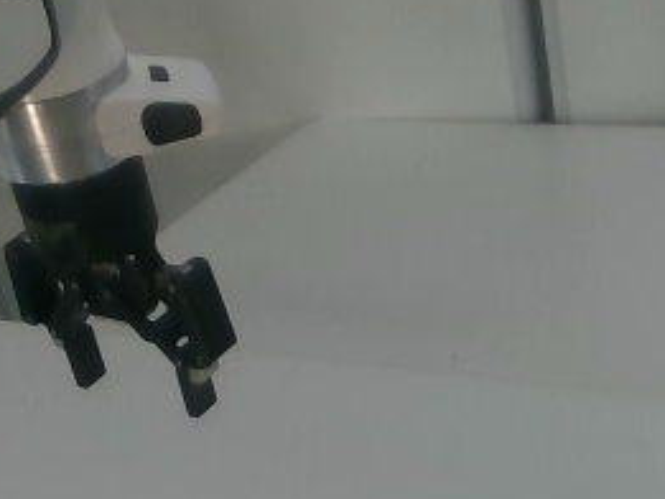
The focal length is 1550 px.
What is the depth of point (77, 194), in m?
0.848
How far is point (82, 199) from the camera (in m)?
0.851
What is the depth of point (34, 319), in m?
0.967
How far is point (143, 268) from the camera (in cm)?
88.8
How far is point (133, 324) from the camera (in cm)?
90.8
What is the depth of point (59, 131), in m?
0.819
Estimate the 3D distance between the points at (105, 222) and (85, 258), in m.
0.025
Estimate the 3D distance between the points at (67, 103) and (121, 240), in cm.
9.0
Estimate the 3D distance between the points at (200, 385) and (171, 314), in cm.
4.6
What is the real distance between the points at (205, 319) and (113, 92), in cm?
13.9
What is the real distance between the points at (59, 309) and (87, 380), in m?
0.065
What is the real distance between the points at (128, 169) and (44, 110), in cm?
6.6
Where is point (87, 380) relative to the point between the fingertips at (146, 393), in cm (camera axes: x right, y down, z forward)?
-4.0, -0.9, 1.6
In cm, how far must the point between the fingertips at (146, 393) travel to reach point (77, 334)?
5.7
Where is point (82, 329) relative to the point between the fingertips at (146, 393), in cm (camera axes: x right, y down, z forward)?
-4.1, -4.0, 0.4
